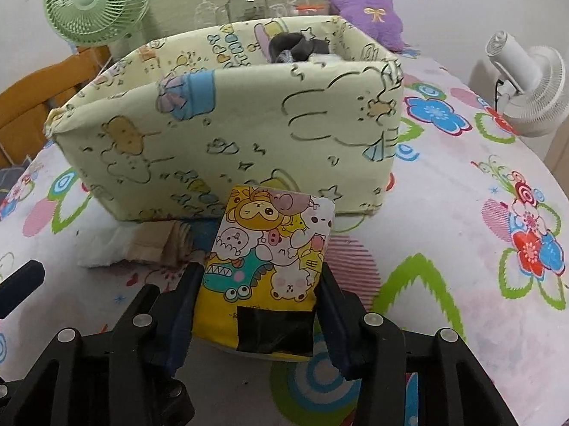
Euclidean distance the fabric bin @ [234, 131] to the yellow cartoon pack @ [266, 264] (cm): 6.1
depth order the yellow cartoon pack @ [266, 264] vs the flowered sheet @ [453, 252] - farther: flowered sheet
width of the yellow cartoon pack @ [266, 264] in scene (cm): 4.6
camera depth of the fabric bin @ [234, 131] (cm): 11.8
